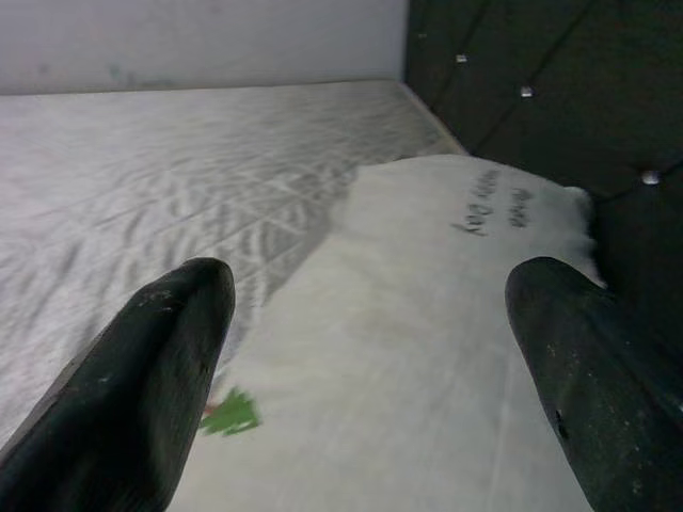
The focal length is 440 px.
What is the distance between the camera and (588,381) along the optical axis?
7.0cm

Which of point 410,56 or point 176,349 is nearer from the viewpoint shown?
point 176,349

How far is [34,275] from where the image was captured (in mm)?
600

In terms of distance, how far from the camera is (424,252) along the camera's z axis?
0.374 m

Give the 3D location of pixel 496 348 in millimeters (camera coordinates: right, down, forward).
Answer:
(101, 62, 291)

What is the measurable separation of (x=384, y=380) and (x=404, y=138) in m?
0.766

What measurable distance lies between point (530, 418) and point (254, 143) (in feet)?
2.672

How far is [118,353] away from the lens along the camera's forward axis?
0.062 metres

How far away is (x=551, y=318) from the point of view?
82 millimetres

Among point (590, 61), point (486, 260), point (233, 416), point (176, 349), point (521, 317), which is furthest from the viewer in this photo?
point (590, 61)

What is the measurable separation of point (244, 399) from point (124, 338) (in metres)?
0.249

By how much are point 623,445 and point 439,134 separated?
3.164 ft

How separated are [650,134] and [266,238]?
19.58 inches

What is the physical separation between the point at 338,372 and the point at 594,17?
0.516 metres

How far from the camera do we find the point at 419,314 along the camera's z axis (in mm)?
316

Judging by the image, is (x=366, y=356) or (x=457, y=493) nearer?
(x=457, y=493)

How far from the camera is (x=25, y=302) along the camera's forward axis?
0.557 metres

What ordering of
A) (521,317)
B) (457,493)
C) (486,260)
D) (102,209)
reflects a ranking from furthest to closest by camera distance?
(102,209) > (486,260) > (457,493) > (521,317)

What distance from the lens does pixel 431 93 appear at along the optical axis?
40.97 inches

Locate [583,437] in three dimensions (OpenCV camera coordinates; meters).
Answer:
(0.040, 0.031, 0.074)

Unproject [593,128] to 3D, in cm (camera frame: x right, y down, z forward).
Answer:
(30.3, -15.3, 53.1)

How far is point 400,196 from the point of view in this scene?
0.470 metres

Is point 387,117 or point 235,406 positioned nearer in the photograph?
point 235,406
